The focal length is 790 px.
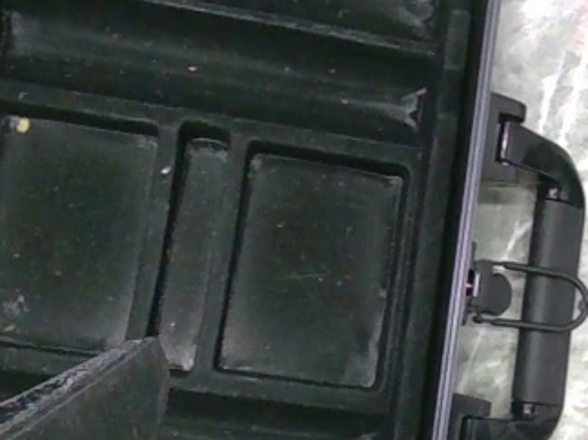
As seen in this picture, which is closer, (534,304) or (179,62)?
(534,304)

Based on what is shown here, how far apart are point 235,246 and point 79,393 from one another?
8.58 inches

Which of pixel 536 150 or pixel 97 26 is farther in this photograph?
pixel 97 26

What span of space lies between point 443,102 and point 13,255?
18.4cm

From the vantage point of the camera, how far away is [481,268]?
1.013 ft

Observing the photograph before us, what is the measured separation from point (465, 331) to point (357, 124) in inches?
3.95

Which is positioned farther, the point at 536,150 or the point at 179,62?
the point at 179,62

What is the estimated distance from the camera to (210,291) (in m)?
0.330

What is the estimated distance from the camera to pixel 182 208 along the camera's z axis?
1.103 feet

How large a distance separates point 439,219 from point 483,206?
40 mm

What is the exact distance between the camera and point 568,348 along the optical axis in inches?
12.85

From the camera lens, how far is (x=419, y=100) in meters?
0.336

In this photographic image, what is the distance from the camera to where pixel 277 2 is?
0.347 metres

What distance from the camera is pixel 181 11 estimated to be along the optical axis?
1.104 feet

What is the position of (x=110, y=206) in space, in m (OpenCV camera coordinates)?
(-0.073, -0.005, 0.338)

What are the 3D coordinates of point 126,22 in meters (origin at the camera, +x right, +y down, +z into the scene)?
(-0.067, -0.081, 0.344)

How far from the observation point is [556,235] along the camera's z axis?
1.079ft

